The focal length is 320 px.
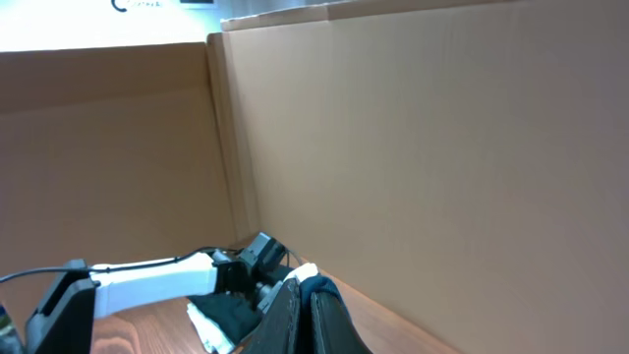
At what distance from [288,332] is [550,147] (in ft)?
1.833

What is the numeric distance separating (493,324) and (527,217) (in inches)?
10.84

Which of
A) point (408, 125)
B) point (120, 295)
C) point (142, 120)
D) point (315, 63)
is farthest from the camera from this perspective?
point (142, 120)

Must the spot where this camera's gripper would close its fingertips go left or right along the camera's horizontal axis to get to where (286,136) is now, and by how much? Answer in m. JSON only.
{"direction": "left", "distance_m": 0.074}

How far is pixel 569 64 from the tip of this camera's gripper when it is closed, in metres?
0.518

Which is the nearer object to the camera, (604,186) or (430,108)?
(604,186)

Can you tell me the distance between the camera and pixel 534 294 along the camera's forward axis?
579 mm

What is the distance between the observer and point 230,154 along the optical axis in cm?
115.9

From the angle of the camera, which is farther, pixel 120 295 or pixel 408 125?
pixel 408 125

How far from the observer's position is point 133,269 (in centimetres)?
46.1

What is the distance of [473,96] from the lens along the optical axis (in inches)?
20.97

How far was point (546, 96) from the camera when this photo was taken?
1.503 feet

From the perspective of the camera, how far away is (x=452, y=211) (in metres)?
0.640

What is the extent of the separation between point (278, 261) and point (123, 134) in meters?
0.605

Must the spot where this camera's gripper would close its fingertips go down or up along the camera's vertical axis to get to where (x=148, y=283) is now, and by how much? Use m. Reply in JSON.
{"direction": "down", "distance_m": 0.122}

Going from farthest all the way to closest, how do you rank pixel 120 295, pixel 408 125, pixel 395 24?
1. pixel 408 125
2. pixel 395 24
3. pixel 120 295

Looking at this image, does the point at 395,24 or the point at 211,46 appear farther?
the point at 211,46

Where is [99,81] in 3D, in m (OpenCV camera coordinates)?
(-0.551, -0.247, 0.823)

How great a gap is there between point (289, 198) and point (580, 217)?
0.761 meters

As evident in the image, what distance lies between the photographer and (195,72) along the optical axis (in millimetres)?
1001

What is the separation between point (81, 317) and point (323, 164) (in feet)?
2.022

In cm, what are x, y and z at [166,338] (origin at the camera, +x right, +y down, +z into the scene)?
(-39.8, 44.7, 86.9)

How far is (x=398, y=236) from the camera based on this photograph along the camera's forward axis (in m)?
0.774

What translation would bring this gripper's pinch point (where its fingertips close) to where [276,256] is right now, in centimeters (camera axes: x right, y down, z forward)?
(-6.8, 12.3, 53.3)

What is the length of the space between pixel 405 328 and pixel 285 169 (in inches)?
22.42

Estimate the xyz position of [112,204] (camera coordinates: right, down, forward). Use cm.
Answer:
(-57.4, 8.1, 91.4)

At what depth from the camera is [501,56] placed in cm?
48.1
